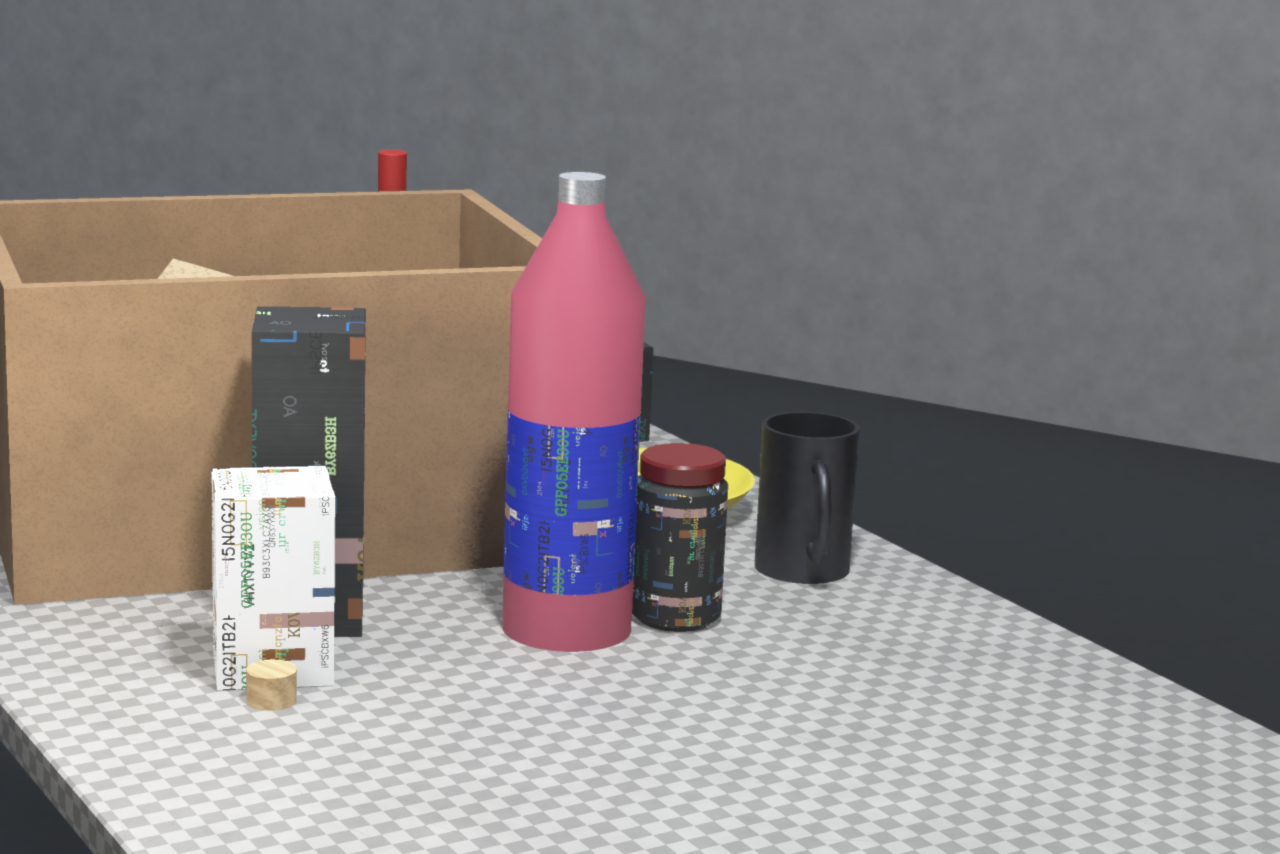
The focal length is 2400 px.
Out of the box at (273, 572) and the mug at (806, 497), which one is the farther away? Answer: the mug
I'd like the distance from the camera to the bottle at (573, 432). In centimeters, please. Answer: 155 cm
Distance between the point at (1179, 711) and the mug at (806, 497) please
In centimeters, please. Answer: 32 cm
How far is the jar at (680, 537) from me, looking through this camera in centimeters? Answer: 161 cm
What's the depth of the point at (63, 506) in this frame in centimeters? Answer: 162 cm
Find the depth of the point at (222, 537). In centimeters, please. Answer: 148 cm
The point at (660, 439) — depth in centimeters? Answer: 208 cm
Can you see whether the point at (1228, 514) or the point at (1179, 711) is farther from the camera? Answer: the point at (1228, 514)
